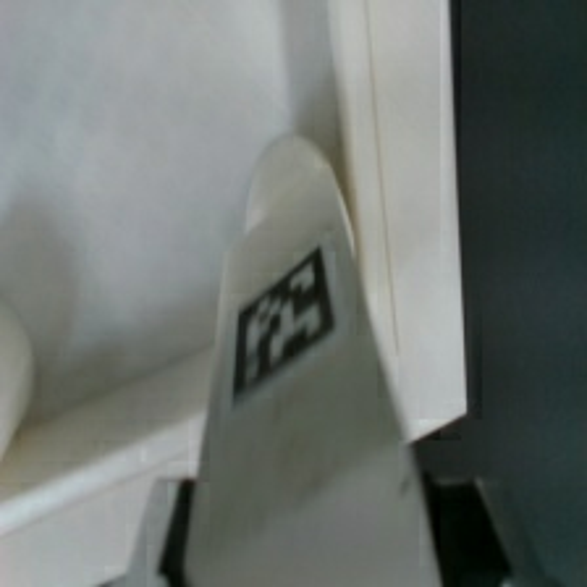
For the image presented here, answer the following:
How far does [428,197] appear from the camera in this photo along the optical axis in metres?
0.11

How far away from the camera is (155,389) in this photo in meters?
0.14

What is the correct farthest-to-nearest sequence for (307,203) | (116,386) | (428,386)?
(116,386), (428,386), (307,203)

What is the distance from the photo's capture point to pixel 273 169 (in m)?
0.13

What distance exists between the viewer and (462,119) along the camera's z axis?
0.14 meters

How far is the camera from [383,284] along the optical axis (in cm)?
12.1

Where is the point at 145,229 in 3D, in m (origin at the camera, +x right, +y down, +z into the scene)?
(-0.051, -0.011, 0.138)

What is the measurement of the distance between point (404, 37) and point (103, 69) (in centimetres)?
8.9

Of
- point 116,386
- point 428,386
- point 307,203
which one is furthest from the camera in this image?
point 116,386

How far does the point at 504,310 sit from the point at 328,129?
80 mm

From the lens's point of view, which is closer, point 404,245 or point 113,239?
point 404,245

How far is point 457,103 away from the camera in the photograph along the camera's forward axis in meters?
0.14

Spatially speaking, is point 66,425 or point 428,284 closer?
point 428,284

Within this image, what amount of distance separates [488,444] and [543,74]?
84 millimetres

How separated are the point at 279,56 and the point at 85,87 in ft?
0.20

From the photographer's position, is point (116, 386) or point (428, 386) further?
point (116, 386)

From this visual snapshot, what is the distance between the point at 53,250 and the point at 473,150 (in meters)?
0.14

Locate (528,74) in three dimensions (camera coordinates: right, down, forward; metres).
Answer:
(0.077, -0.040, 0.138)

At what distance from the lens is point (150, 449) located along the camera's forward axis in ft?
0.43

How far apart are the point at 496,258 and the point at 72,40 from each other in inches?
5.83

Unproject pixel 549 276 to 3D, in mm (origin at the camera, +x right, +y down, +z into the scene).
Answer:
(94, -3, 156)

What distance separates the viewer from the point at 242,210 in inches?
5.47

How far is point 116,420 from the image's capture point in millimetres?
141
